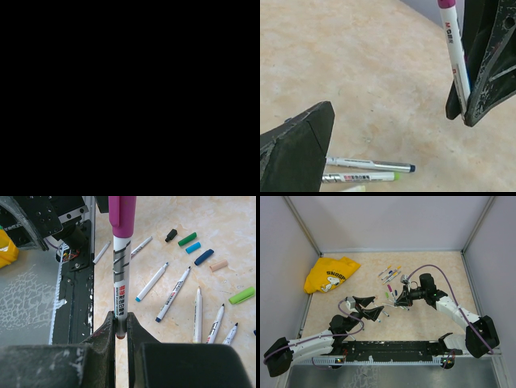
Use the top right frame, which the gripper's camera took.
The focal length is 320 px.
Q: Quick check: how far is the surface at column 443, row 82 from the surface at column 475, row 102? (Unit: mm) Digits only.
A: 389
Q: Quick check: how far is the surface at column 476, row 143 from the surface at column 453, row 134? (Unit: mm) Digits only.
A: 41
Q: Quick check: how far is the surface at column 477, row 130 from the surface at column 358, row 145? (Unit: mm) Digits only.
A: 213
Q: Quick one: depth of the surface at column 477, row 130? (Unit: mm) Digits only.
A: 527
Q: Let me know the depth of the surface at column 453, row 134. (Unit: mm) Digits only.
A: 501
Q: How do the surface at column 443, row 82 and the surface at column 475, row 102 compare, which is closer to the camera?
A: surface at column 475, row 102
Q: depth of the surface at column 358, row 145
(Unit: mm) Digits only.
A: 428
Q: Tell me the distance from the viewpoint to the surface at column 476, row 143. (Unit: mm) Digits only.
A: 499
